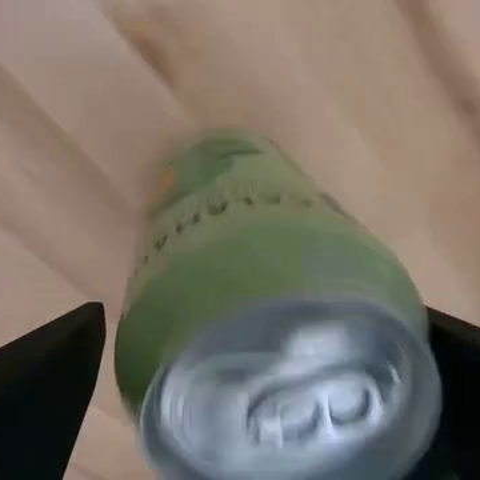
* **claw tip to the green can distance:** 43 millimetres
